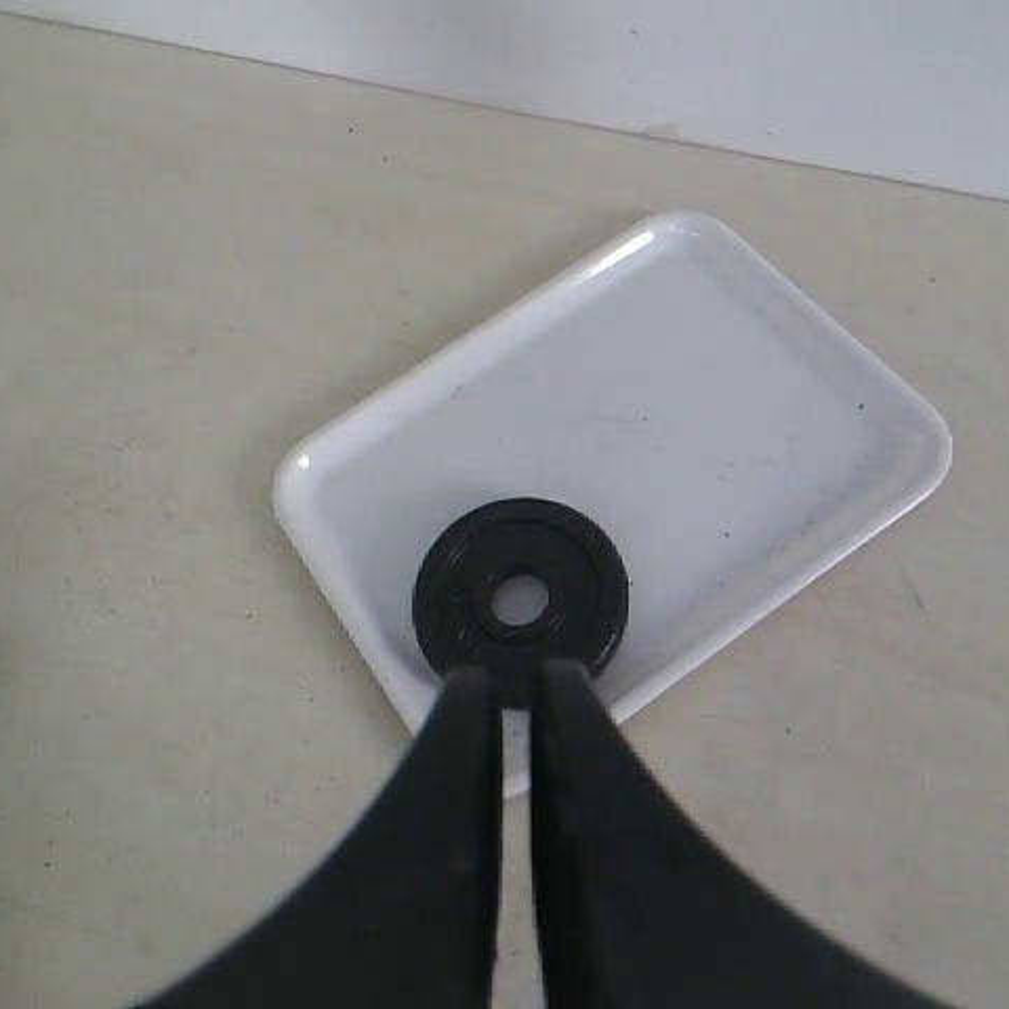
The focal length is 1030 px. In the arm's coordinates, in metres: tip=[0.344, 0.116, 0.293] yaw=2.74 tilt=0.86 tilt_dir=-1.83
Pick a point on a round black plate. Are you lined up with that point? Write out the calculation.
Round black plate: at (503, 541)
Going straight down, the gripper lands at: (625, 934)
Offset right in the picture ≈ -0.047 m
Offset up in the picture ≈ 0.158 m
Picture right, in the arm's axes = (cos(yaw), sin(yaw)) = (cos(2.74), sin(2.74)) = (-0.920, 0.391)
Picture up, in the arm's axes = (-sin(yaw), cos(yaw)) = (-0.391, -0.920)
Move = offset right · picture right + offset up · picture up = -0.047 · (-0.920, 0.391) + 0.158 · (-0.391, -0.920) = (-0.019, -0.164) m
Goal = tip + move = (0.344, 0.116) + (-0.019, -0.164) = (0.325, -0.048) m
Length of the move = √((-0.019)² + (-0.164)²) = 0.165 m
Lined up (within 0.02 m)? 0.165 ≥ 0.02, so no
